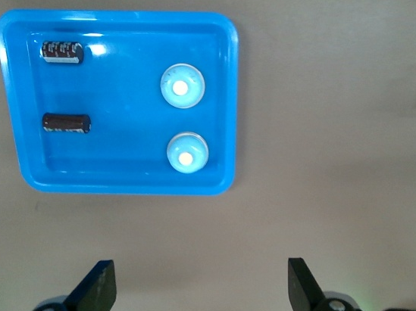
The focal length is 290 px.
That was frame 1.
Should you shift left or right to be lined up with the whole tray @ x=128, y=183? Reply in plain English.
With the gripper as reference, the whole tray @ x=128, y=183 sits to the left.

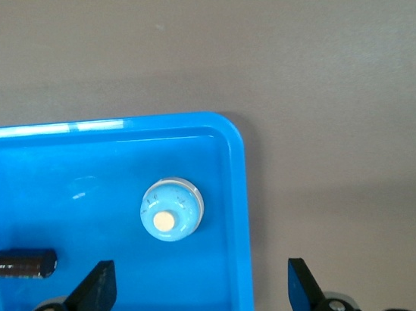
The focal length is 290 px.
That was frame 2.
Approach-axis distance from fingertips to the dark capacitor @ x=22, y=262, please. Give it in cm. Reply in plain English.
The remaining forward travel before the fingers are even with the dark capacitor @ x=22, y=262 is 14.8 centimeters.

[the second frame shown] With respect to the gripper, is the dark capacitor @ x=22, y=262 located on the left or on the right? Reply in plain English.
To line up with the dark capacitor @ x=22, y=262, the gripper must shift left.

